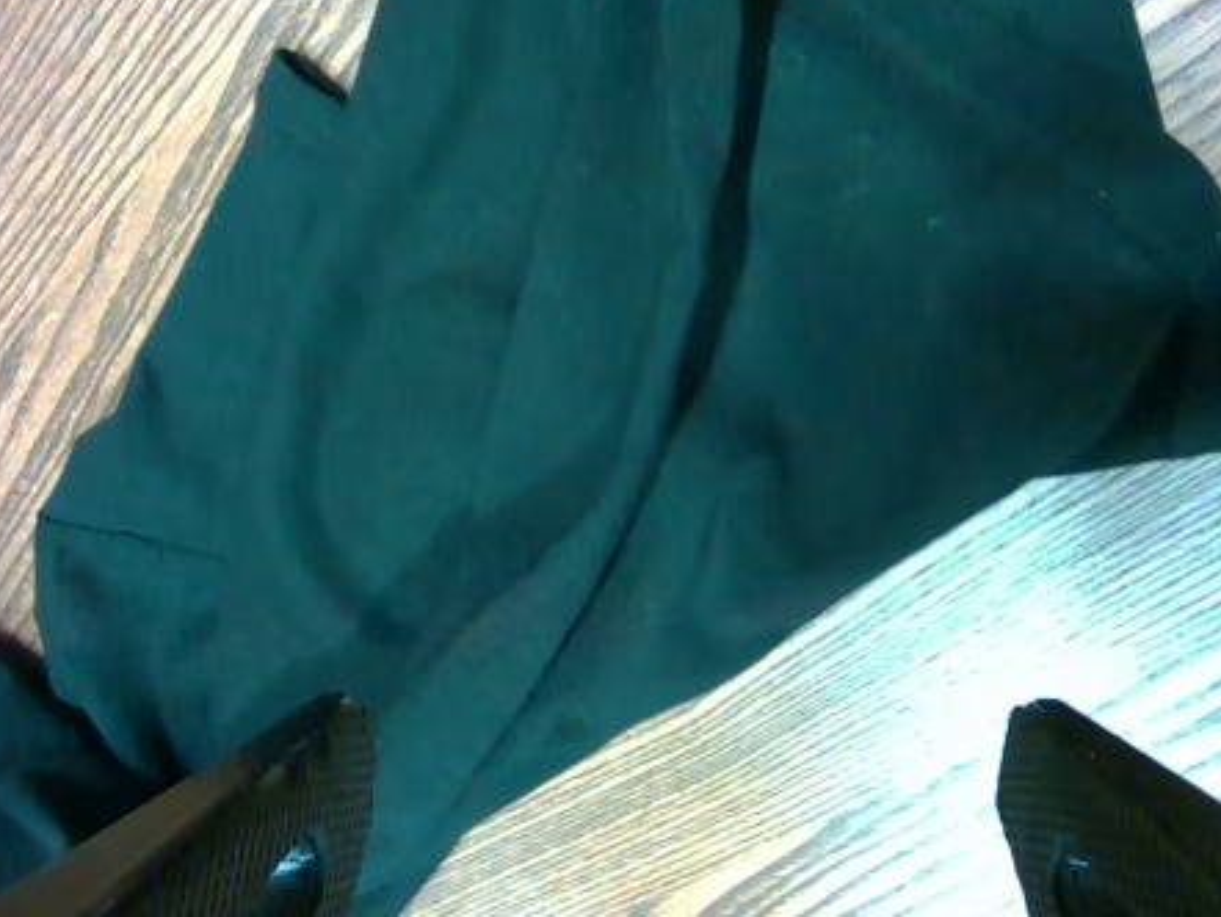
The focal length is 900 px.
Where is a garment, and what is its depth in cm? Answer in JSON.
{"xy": [738, 258], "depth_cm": 22.5}
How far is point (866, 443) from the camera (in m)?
0.224
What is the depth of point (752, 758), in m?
0.271
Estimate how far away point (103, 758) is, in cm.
33.9
